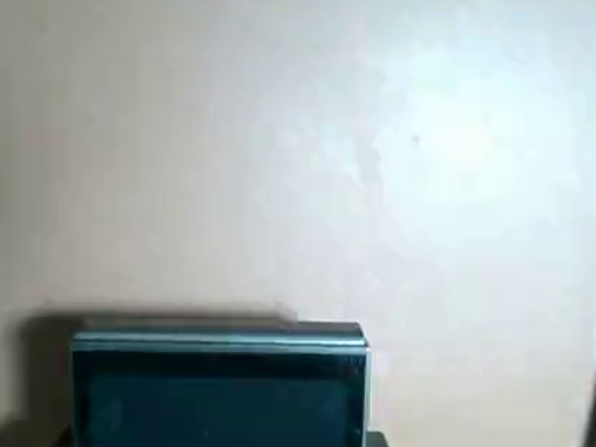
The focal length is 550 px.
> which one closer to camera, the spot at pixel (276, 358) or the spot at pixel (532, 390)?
the spot at pixel (276, 358)
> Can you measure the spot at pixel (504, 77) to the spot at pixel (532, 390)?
about 97 mm
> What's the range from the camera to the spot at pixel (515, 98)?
about 167 mm
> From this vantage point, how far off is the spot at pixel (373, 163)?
about 165 mm
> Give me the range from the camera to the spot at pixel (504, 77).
about 166 mm
